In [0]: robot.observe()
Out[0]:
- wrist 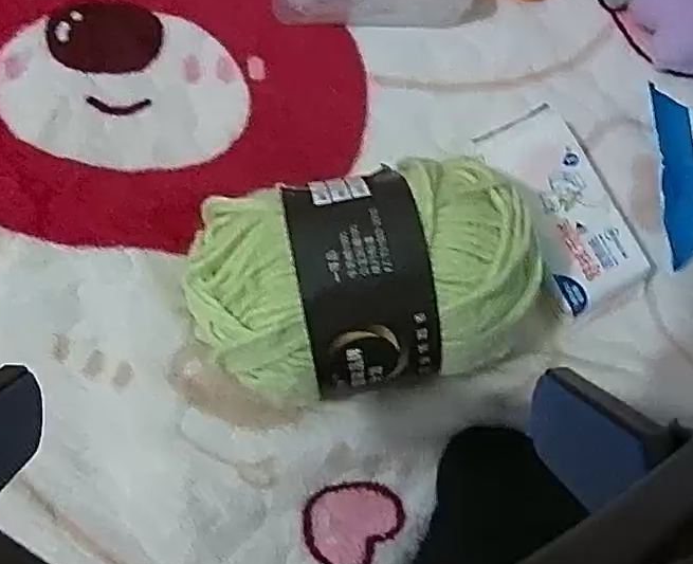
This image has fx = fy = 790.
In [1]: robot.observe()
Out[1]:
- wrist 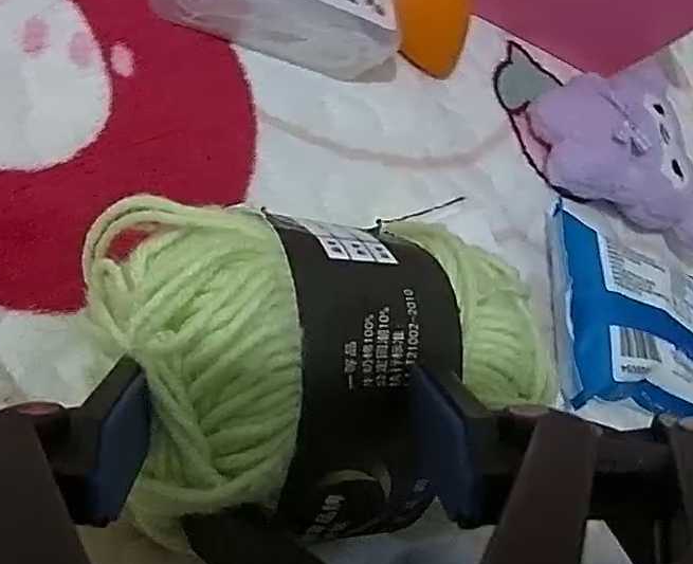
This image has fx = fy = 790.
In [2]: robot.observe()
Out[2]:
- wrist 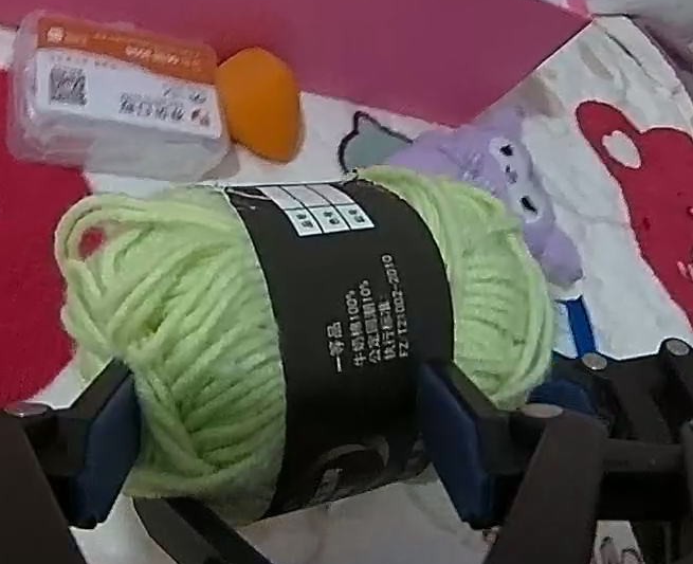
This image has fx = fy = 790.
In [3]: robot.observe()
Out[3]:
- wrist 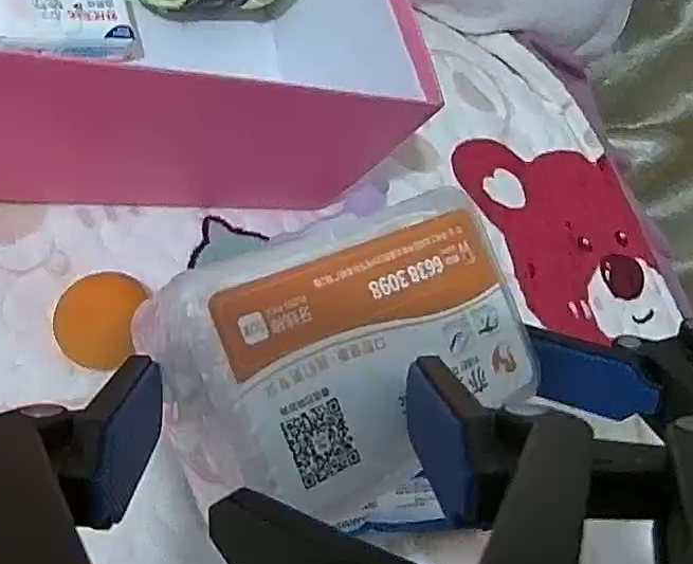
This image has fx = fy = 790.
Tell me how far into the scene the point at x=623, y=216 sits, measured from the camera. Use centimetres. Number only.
59.0
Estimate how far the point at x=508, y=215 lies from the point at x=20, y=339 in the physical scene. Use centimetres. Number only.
32.6
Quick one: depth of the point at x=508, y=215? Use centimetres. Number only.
51.8
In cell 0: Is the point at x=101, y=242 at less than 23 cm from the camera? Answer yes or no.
No
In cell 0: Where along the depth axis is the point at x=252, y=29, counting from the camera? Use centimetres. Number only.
33.5
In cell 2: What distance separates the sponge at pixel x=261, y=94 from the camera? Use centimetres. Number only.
33.4
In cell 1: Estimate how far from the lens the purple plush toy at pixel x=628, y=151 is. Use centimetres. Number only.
32.9
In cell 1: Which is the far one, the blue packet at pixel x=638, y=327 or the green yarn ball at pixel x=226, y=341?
blue packet
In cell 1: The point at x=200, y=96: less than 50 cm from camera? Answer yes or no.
Yes
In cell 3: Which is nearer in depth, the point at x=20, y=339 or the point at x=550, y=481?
point at x=550, y=481
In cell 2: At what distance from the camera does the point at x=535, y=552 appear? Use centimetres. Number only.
7.2
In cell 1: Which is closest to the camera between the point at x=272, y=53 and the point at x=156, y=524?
point at x=156, y=524
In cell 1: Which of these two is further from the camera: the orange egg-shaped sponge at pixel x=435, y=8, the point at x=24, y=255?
orange egg-shaped sponge at pixel x=435, y=8
